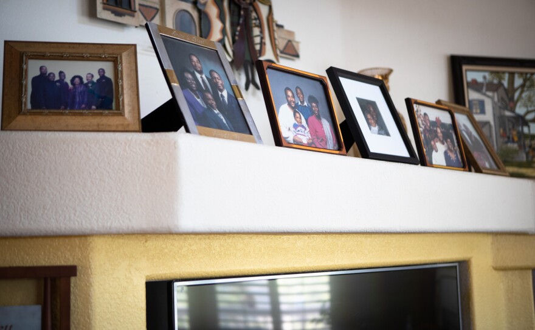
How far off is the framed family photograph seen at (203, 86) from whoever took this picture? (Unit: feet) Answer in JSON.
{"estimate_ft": 6.0}

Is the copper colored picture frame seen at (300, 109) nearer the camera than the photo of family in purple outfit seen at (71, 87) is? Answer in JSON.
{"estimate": false}

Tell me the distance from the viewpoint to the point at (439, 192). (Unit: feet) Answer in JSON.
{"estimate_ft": 7.2}

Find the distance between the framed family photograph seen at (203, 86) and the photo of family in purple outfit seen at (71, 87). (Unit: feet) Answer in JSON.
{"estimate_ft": 1.0}

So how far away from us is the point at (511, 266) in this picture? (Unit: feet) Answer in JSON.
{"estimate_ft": 8.0}

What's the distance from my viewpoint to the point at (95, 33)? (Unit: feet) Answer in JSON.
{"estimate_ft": 6.8}

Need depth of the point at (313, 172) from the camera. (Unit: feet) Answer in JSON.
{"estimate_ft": 6.2}

